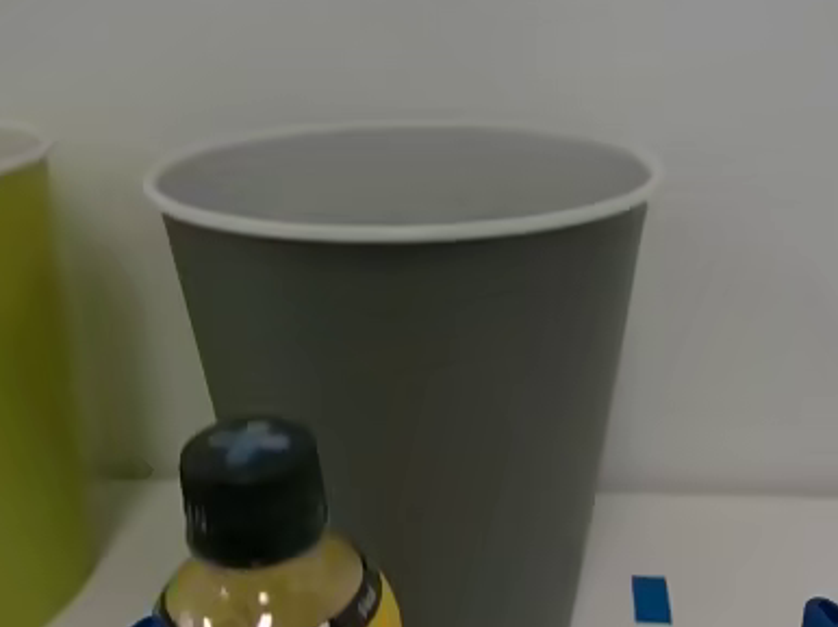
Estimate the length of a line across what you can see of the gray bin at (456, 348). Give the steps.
Real size: about 16.8 cm
Edges: (205, 368), (602, 444)
Apparent size = sqrt((602 - 205)^2 + (444 - 368)^2) = 404 px
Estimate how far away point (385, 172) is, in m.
0.435
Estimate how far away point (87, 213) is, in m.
0.470
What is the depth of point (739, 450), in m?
0.532
